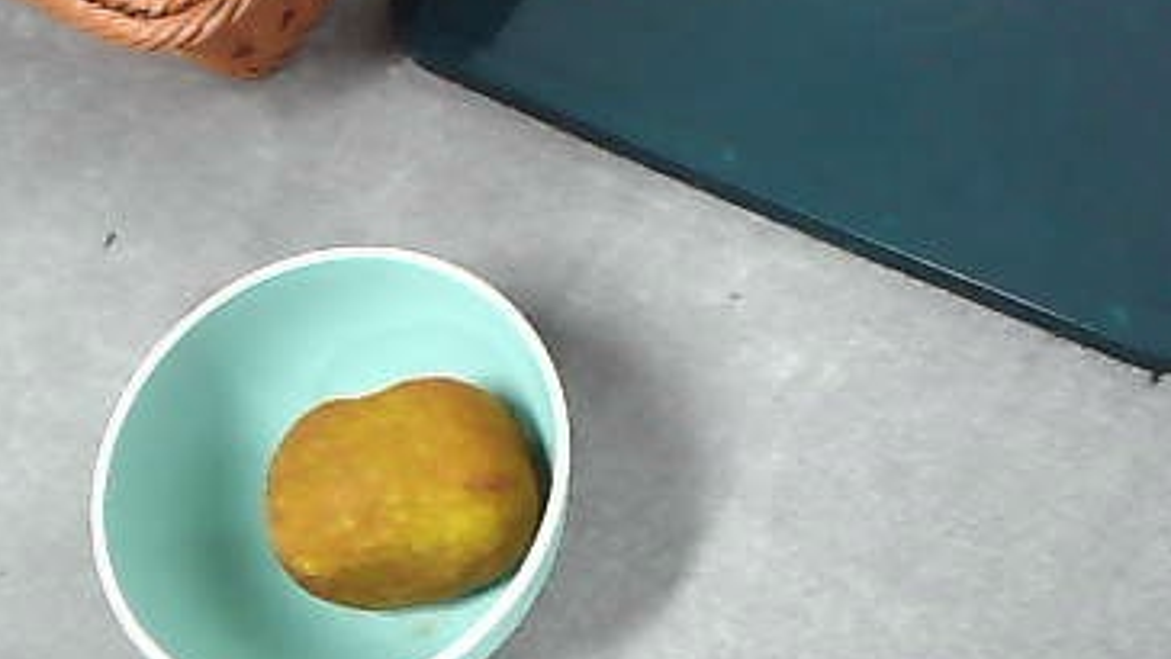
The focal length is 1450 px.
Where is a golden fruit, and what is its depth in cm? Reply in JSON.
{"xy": [406, 493], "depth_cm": 34.6}
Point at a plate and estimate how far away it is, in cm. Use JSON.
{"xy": [899, 4], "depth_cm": 40.7}
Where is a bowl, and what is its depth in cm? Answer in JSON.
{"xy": [191, 487], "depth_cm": 38.2}
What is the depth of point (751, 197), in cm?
39.5
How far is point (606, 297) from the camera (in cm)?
40.4
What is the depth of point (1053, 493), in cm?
34.8
